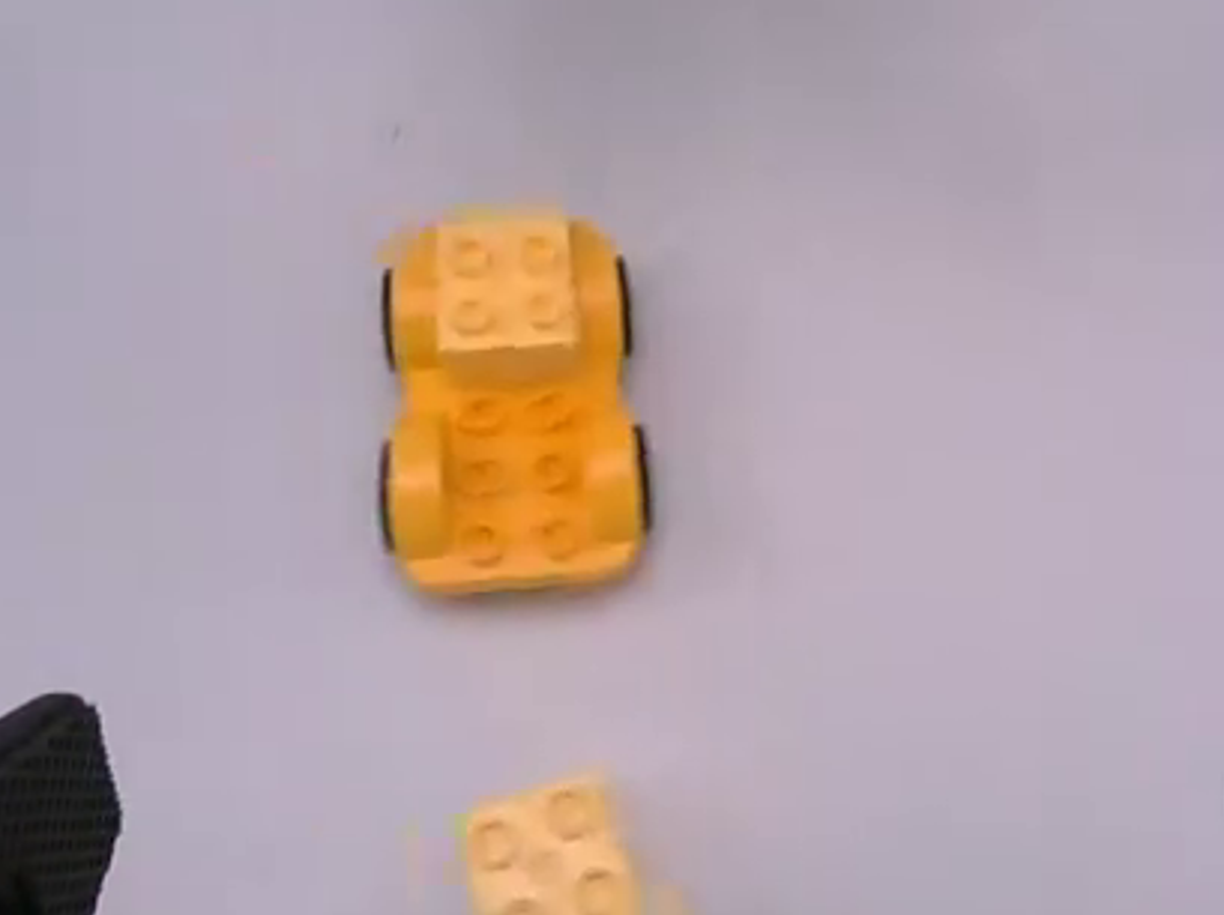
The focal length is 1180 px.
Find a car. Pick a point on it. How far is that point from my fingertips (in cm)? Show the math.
Where the fingertips would meet: pixel (670, 754), depth ~ 9.5 cm
Car: pixel (516, 494), depth ~ 26.7 cm
Forward = object depth - fingertip depth = 26.7 - 9.5 = 17.2 cm
Right of the fingertips ~ -3.4 cm
Down from the fingertips ~ 0.4 cm
Total distance = sqrt(forward**2 + right**2 + down**2) = sqrt(17.2**2 + (-3.4)**2 + 0.4**2) = 17.5 cm
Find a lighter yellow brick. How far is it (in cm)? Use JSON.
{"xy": [504, 297], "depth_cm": 27.1}
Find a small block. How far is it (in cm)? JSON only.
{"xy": [555, 883], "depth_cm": 22.9}
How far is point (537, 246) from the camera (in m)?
0.28
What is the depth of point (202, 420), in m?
0.29
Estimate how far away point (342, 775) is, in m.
0.25
